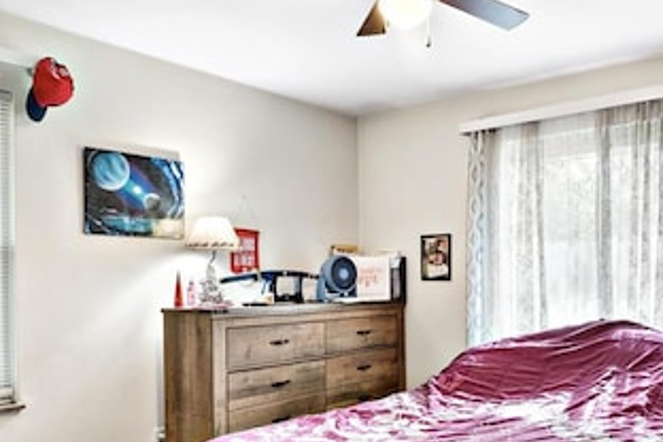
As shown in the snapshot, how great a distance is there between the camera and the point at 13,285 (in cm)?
346

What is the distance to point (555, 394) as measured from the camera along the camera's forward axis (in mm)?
3176

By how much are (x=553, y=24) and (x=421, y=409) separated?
2.04 meters

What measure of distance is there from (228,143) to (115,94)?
0.74 metres

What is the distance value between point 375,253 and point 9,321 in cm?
246

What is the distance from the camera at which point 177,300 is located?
3938 mm

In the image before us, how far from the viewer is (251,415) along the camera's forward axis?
368 cm

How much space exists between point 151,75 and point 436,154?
189cm

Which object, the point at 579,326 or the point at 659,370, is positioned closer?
the point at 659,370

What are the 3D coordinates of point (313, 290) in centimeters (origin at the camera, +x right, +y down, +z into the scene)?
(-10, 47, 445)

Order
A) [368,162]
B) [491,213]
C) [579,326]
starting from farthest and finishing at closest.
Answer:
[368,162], [491,213], [579,326]

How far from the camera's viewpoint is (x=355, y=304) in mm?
4436

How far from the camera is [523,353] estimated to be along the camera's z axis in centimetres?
354

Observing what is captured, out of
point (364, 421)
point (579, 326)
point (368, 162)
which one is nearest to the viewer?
point (364, 421)

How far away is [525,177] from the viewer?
4170mm

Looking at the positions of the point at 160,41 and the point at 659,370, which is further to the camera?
the point at 160,41

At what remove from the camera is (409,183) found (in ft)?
16.1

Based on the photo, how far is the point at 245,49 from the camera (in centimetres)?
390

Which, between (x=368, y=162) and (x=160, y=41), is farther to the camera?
(x=368, y=162)

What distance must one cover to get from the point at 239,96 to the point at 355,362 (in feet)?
6.18

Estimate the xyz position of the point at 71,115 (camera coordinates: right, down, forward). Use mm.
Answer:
(-1293, -516, 3743)

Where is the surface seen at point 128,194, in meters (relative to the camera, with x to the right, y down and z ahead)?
(-1.07, -0.13, 3.88)

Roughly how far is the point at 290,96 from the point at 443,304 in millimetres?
1788
